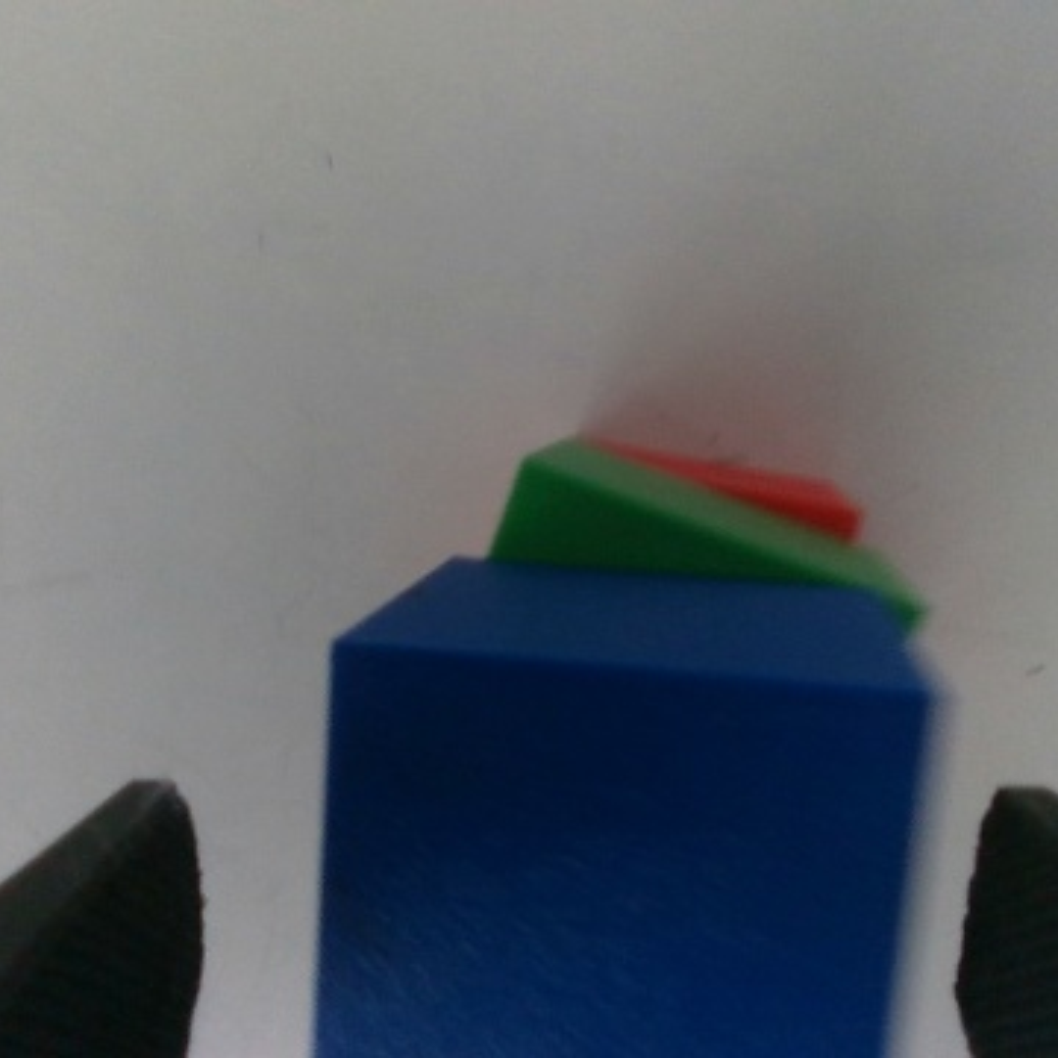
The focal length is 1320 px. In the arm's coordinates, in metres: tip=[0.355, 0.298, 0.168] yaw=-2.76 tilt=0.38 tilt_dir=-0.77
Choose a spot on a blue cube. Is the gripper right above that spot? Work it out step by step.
Blue cube: at (624, 824)
Spot straight below the gripper: (588, 849)
Error right in the picture ≈ 0.003 m
Error up in the picture ≈ 0.003 m
Picture right, in the arm's axes = (cos(yaw), sin(yaw)) = (cos(-2.76), sin(-2.76)) = (-0.928, -0.372)
Picture up, in the arm's axes = (-sin(yaw), cos(yaw)) = (0.372, -0.928)
Move = error right × picture right + error up × picture up = 0.003 × (-0.928, -0.372) + 0.003 × (0.372, -0.928) = (-0.002, -0.004) m
New position = tip + move = (0.355, 0.298) + (-0.002, -0.004) = (0.353, 0.294) m
Distance to move = √((-0.002)² + (-0.004)²) = 0.004 m
Lined up (within 0.02 m)? 0.004 < 0.02, so yes
